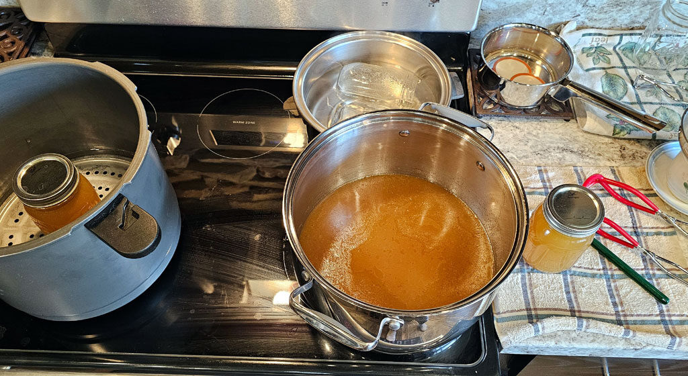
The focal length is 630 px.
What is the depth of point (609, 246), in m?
0.821
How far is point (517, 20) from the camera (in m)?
0.997
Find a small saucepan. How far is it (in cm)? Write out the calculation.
Location: (542, 73)
Opposite edges: (480, 45), (663, 126)
Size in the image = sqrt((663 - 480)**2 + (126 - 45)**2) = 200 px
Actual size ~ 30.0 cm
Depth = focal length * actual size / size in the image = 630 * 30.0 / 200 = 94.5 cm
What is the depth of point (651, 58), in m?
0.984
